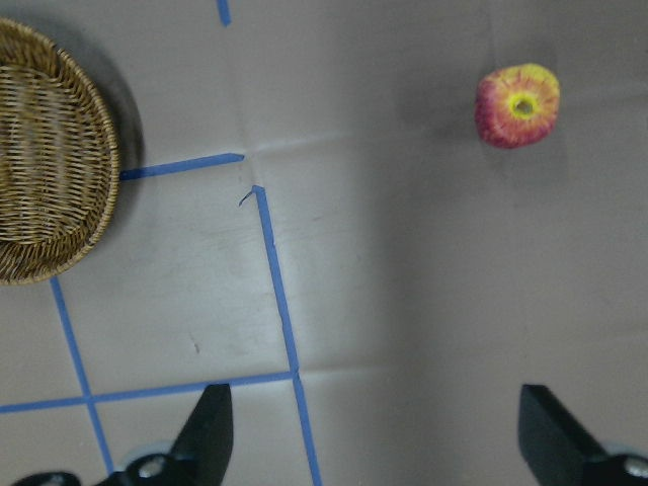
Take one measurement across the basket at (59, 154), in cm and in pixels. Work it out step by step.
True size ≈ 20.2 cm
Edge pixels: (59, 49), (59, 272)
Size in pixels = 272 - 49 = 223 px
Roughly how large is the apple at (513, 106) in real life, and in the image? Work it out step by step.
True size ≈ 6.3 cm
Edge pixels: (475, 106), (558, 106)
Size in pixels = 558 - 475 = 83 px
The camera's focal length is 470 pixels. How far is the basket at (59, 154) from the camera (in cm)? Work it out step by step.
Depth = focal length × true size / size in pixels = 470 × 20.2 / 223 = 42.6 cm
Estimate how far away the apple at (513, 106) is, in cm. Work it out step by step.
Depth = focal length × true size / size in pixels = 470 × 6.3 / 83 = 35.7 cm
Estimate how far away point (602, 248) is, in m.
0.454
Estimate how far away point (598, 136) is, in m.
0.434
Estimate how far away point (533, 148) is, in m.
0.439
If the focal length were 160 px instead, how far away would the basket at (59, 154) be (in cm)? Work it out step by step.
Depth = focal length × true size / size in pixels = 160 × 20.2 / 223 = 14.5 cm
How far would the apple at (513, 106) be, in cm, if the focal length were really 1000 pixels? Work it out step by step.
Depth = focal length × true size / size in pixels = 1000 × 6.3 / 83 = 75.9 cm
